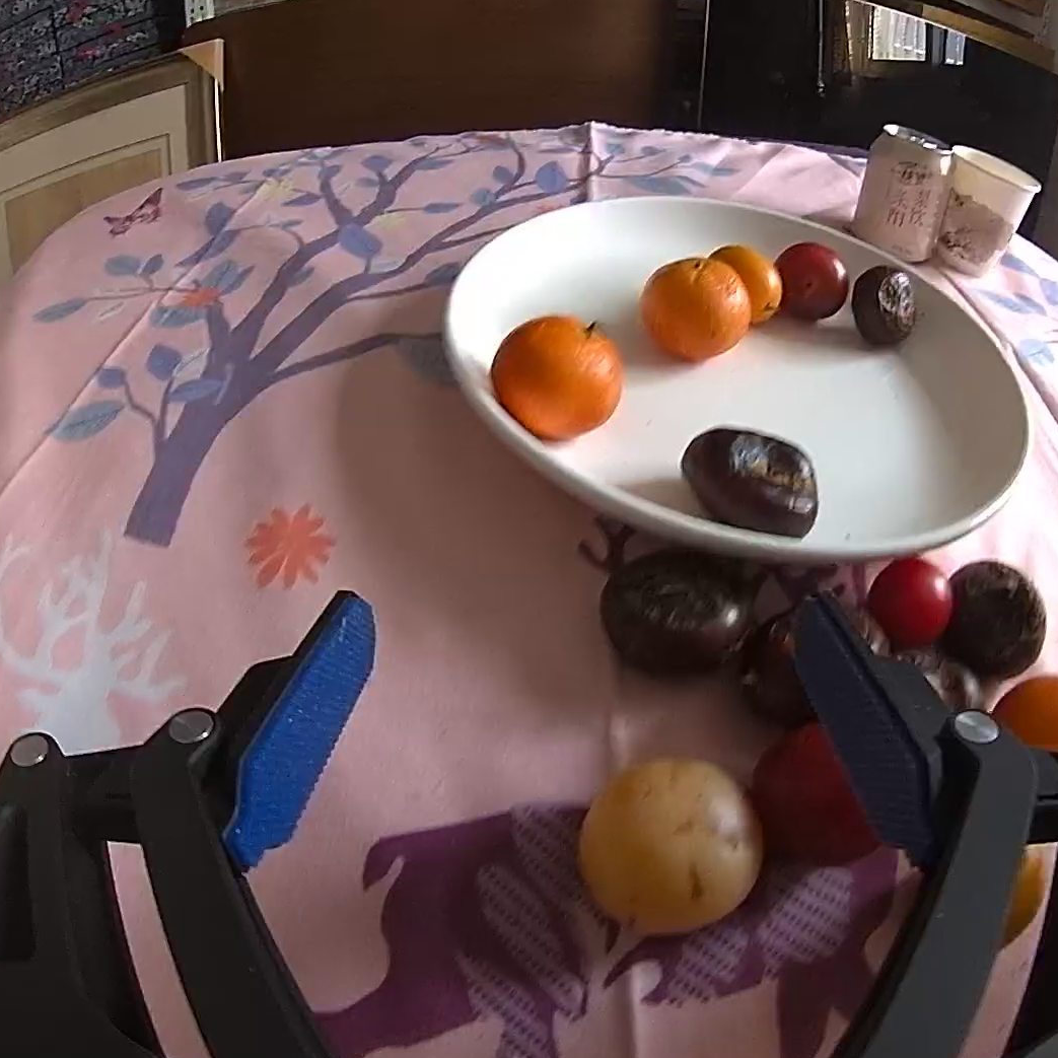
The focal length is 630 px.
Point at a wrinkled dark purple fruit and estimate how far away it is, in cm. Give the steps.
Pixel: (672, 611)
Opposite edges: (602, 618), (748, 606)
Apparent size = √((748 - 602)² + (618 - 606)²) = 146 px
Actual size ≈ 4.0 cm
Depth = focal length × actual size / apparent size = 630 × 4.0 / 146 = 17.3 cm
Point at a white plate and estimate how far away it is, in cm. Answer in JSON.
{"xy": [914, 436], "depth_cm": 24.3}
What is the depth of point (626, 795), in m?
0.119
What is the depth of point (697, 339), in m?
0.252
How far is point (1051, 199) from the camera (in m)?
1.194
